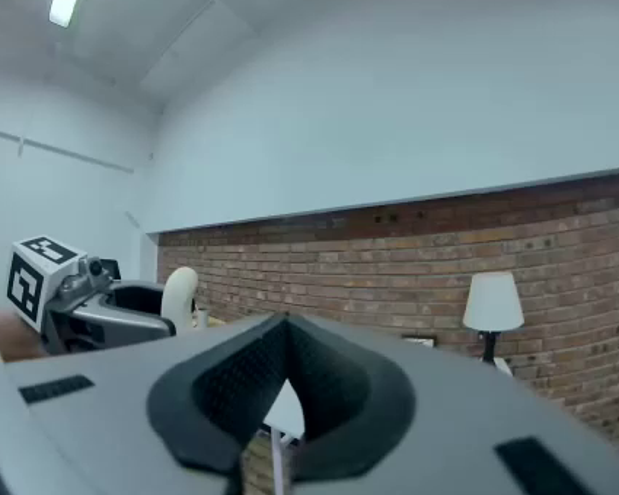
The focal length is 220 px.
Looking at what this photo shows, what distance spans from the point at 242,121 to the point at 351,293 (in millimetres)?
1278

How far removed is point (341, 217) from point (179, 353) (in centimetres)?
106.5

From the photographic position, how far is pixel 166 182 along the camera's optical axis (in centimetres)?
180.6

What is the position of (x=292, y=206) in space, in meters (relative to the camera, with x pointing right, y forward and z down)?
(-0.087, 1.079, -0.206)

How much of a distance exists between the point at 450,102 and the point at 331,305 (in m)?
1.073

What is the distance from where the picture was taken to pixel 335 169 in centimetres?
95.9

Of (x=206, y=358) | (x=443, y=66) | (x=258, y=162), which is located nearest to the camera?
(x=206, y=358)

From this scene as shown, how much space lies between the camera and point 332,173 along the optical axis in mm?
966

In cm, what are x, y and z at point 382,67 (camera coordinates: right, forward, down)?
(37.0, 82.7, -85.6)

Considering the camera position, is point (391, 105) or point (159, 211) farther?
point (159, 211)

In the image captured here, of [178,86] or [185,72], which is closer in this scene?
[185,72]

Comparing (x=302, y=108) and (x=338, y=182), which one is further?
(x=302, y=108)

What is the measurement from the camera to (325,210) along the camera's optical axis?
1011 mm

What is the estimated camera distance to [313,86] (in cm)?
101.8

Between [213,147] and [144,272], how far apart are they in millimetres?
1589

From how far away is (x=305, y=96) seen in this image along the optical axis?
3.428 ft

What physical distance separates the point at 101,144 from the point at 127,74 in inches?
34.65

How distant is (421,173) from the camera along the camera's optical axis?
2.548 feet

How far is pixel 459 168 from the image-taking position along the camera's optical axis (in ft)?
2.316

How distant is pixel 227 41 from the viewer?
4.615ft

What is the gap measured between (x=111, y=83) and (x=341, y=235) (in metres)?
3.014

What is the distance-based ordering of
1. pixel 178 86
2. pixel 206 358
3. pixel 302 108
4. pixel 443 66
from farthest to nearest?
pixel 178 86 → pixel 302 108 → pixel 443 66 → pixel 206 358

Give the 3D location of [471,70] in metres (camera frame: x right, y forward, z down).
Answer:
(0.712, 0.635, -0.718)
